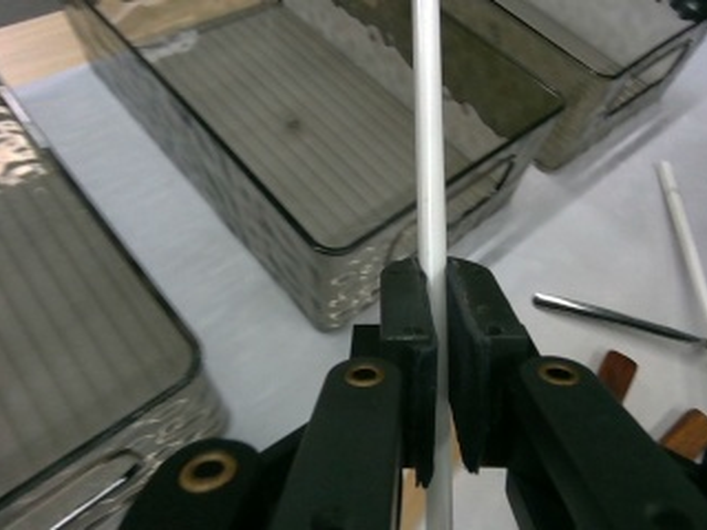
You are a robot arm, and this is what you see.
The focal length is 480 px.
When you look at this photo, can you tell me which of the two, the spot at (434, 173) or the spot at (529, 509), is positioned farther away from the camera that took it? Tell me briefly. The spot at (434, 173), it's more distant.
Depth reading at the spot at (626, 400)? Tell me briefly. Somewhere near 9.0 inches.
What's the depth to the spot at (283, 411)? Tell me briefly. I'd estimate 8.6 inches.
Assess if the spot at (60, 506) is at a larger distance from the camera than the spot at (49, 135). No.
